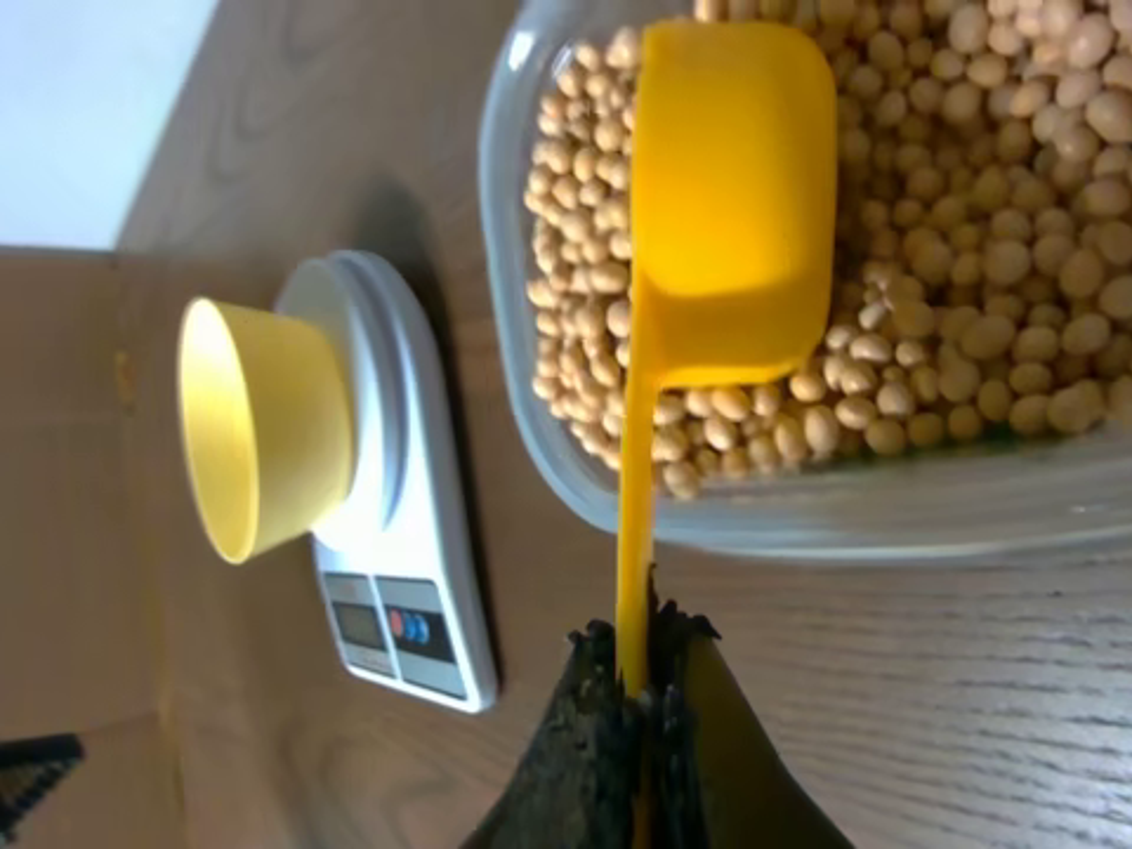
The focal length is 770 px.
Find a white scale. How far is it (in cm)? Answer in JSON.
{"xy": [395, 538], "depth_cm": 35.3}
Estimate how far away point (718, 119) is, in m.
0.114
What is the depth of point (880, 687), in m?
0.195
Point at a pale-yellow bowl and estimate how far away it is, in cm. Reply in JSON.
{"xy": [262, 392], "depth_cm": 30.4}
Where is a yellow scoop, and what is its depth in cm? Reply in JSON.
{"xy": [734, 128], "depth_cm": 11.3}
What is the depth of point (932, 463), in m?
0.114
